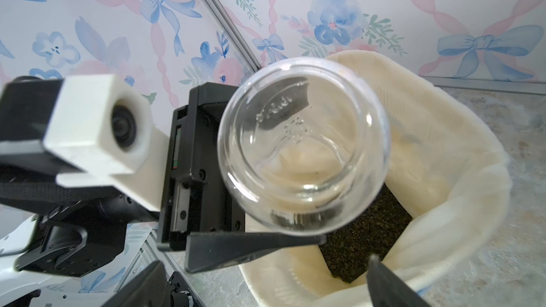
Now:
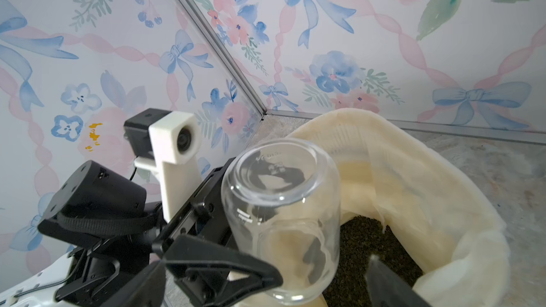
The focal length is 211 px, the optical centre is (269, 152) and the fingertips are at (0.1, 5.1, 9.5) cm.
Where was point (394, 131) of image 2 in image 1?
[400, 71]
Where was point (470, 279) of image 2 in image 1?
[463, 216]
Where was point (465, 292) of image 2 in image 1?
[457, 228]
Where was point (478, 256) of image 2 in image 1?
[477, 191]
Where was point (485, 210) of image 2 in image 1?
[491, 145]
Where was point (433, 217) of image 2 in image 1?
[430, 163]
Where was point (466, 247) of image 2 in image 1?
[463, 186]
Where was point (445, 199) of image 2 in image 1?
[447, 141]
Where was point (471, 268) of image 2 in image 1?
[467, 204]
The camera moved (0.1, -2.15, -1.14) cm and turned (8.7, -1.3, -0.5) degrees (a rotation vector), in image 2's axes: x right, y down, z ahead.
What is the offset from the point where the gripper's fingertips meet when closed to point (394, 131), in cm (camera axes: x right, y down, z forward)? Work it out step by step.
In image 1: (400, 71)
Lens distortion: small, but non-square pixels can throw off triangulation
Depth ≈ 24.0 cm
Right of the camera ≈ 14.3 cm
Down from the camera ≈ -2.2 cm
Offset = (right, down, depth) − fingertips = (14.3, -2.2, 24.0) − (0.1, 5.1, 9.5) = (14.2, -7.3, 14.5) cm
Would the fingertips close on that exact spot? no
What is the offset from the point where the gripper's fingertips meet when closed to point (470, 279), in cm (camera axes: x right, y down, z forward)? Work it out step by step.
In image 1: (463, 216)
Lens distortion: small, but non-square pixels can throw off triangulation
Depth ≈ 15.7 cm
Right of the camera ≈ 15.0 cm
Down from the camera ≈ 8.9 cm
Offset = (right, down, depth) − fingertips = (15.0, 8.9, 15.7) − (0.1, 5.1, 9.5) = (14.9, 3.8, 6.2) cm
Would the fingertips close on that exact spot? no
